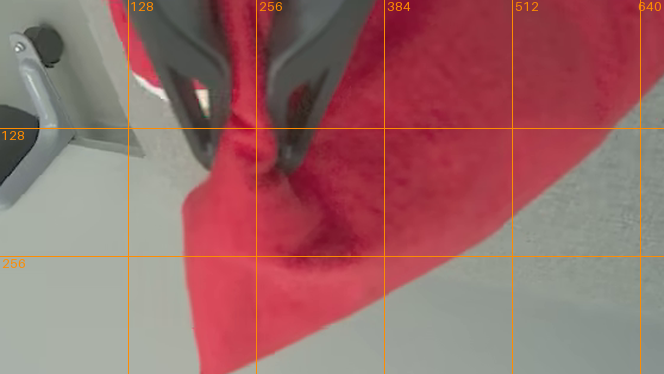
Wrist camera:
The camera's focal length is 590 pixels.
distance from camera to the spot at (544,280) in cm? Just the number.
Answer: 37
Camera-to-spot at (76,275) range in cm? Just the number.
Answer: 77
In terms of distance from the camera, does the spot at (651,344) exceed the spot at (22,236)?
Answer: no
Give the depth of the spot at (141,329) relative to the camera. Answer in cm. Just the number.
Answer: 70
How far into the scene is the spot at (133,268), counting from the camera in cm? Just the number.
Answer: 77
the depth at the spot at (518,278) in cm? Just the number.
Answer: 38
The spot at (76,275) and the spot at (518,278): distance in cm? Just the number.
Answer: 61
